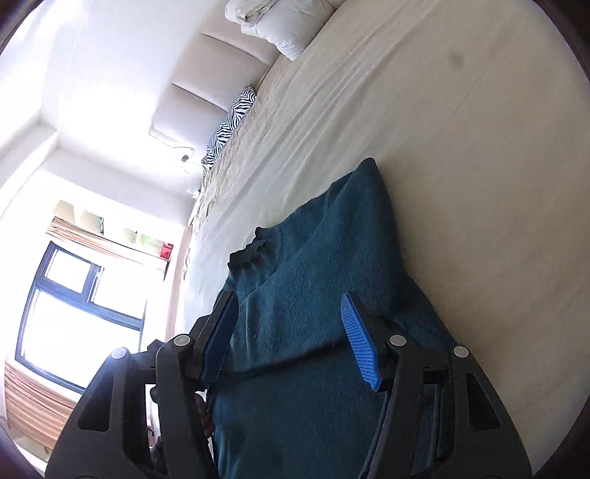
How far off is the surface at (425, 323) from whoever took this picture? Roughly 12.8 centimeters.
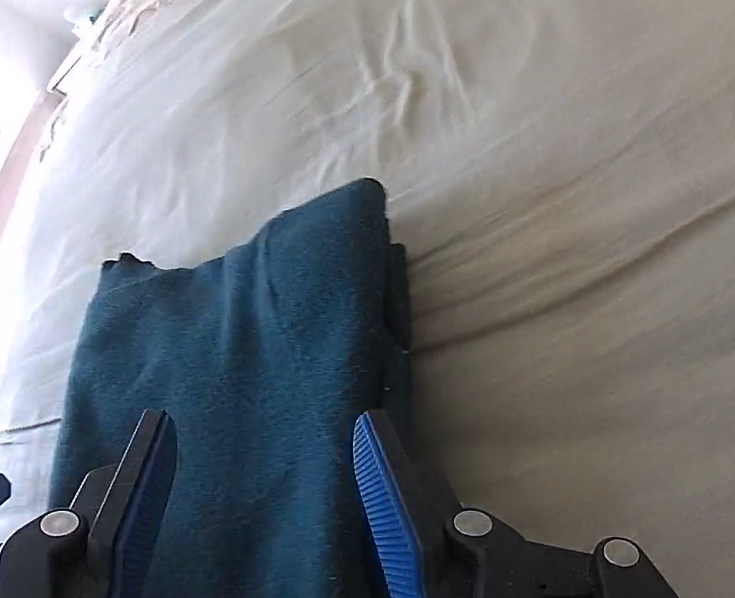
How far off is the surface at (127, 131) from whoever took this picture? Roughly 62.4 centimeters.
